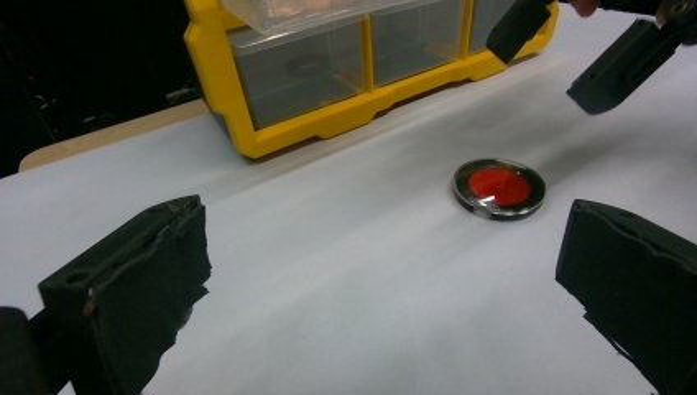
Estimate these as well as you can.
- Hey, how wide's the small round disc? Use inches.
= 2.4
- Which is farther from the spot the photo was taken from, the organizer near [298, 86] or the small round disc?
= organizer
